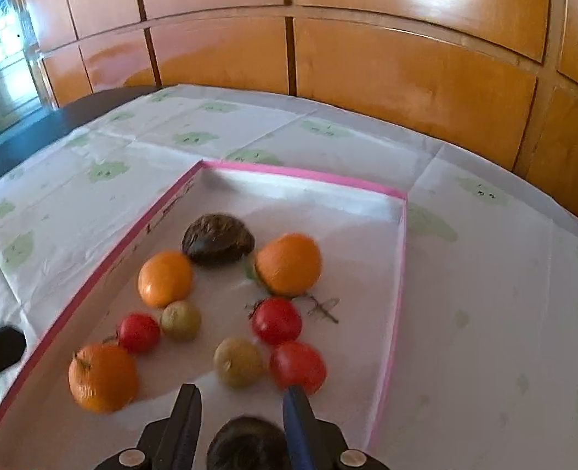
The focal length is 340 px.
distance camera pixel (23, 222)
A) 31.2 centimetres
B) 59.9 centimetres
A) 31.2 centimetres

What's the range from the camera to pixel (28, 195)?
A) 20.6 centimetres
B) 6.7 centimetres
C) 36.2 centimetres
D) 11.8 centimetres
C) 36.2 centimetres

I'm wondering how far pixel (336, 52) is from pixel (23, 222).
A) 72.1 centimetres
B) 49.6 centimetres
B) 49.6 centimetres

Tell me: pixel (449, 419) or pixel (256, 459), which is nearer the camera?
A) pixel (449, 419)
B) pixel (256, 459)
B) pixel (256, 459)

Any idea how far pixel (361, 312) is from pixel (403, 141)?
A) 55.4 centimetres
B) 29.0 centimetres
B) 29.0 centimetres

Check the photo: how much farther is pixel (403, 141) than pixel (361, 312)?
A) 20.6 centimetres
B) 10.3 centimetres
A) 20.6 centimetres

